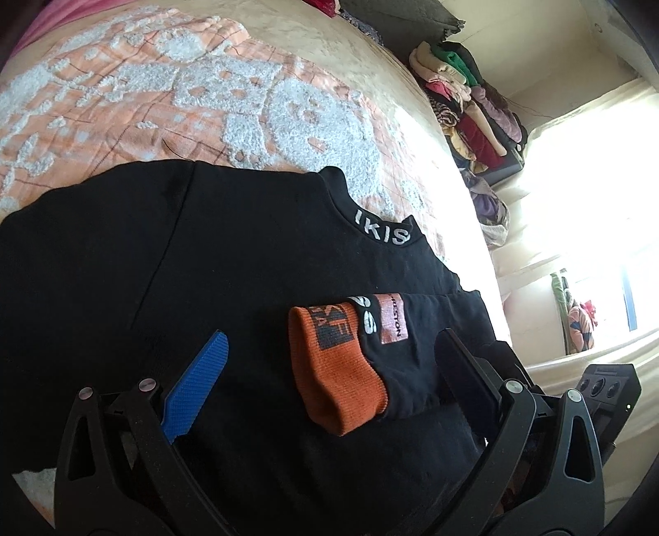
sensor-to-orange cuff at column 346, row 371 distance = 14.8 cm.
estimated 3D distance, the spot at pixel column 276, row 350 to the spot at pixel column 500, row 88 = 270.4 cm.
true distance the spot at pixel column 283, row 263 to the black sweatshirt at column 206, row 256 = 5.2 cm.
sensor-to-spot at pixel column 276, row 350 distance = 14.2 cm.
